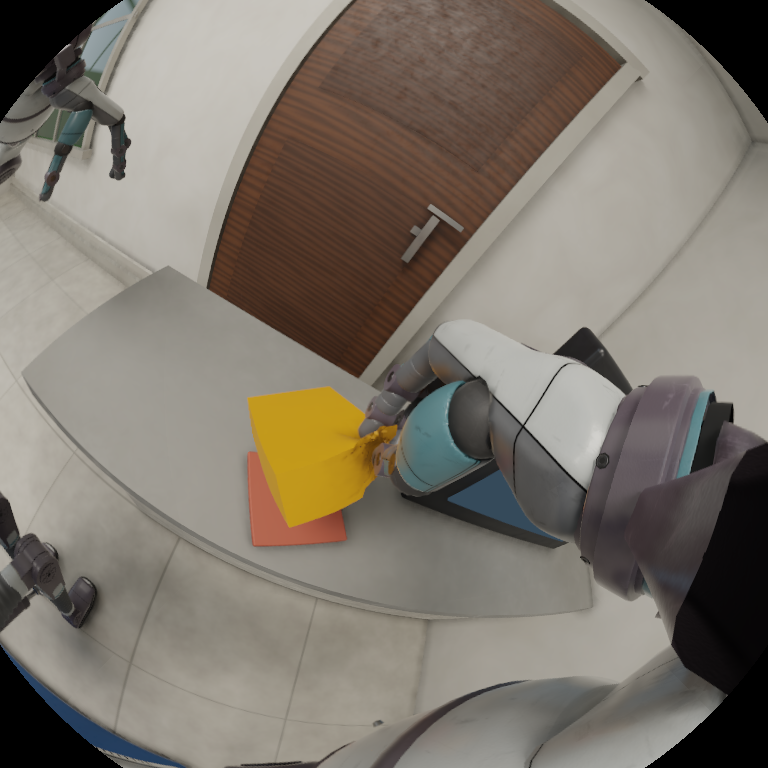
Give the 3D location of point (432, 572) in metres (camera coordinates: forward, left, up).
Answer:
(0.380, -0.079, -0.307)

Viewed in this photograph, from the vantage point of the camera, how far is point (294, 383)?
0.480 m

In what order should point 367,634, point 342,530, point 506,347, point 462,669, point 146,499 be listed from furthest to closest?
point 367,634 > point 462,669 > point 342,530 > point 146,499 > point 506,347

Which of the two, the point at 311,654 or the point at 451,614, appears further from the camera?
the point at 311,654

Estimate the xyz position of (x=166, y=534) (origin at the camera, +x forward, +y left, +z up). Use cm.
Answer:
(72.3, 82.3, -56.9)

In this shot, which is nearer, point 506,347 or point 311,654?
point 506,347

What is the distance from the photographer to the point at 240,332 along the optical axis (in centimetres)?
47.7

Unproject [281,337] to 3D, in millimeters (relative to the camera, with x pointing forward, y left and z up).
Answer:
(531, 206, 93)

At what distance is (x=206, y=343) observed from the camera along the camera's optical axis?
1.368ft

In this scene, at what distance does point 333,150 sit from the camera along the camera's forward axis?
74.2 cm

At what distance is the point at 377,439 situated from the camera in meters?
0.215

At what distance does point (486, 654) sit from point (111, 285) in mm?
2771

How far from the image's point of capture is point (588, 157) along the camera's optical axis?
0.606 meters

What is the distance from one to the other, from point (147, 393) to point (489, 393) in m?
0.434

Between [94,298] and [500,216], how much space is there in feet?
7.167

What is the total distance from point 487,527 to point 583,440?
1.751 feet

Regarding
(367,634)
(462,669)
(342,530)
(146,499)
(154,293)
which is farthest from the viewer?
(367,634)

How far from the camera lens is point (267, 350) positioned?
490 millimetres

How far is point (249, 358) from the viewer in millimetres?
455

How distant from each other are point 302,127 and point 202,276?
84.0 cm

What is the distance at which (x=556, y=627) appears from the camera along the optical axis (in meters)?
0.548

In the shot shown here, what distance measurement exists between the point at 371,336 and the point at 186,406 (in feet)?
3.120

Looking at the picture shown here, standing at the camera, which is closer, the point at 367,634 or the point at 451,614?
the point at 451,614
